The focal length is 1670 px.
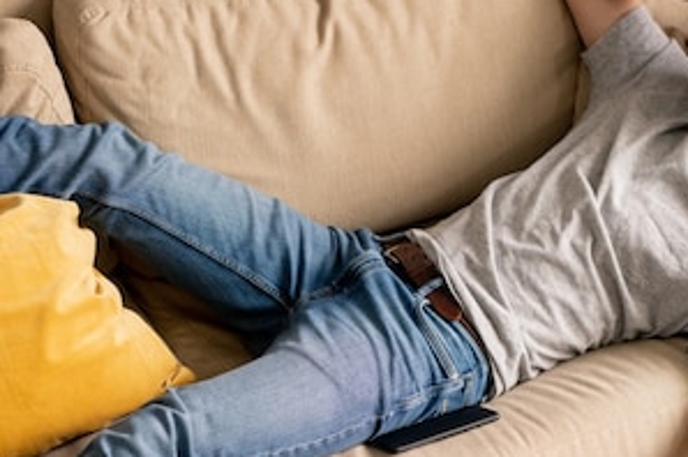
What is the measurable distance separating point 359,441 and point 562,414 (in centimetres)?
26

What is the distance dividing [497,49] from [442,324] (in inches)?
19.0

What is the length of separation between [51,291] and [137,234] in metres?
0.20

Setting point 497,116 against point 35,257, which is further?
point 497,116

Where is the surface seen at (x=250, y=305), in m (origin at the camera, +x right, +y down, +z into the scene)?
(-0.13, 0.11, 2.31)

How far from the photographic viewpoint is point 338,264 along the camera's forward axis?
2.34 metres

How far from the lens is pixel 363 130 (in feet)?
7.99

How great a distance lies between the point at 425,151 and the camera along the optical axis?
8.13ft

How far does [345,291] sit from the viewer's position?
2.29 meters

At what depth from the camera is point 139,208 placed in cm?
224

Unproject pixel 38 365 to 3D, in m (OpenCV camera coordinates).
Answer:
(-0.38, 0.17, 2.07)

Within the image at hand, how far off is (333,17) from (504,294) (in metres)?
0.49

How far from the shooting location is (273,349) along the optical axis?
2.19m

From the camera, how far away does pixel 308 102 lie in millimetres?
2396

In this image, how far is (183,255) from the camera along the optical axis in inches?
89.4

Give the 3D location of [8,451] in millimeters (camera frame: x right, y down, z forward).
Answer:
(-420, 278, 2078)

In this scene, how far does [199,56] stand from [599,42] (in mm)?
596

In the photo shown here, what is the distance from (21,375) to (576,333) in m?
0.74

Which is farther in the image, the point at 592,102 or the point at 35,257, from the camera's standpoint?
the point at 592,102

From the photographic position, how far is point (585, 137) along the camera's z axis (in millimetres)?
2400
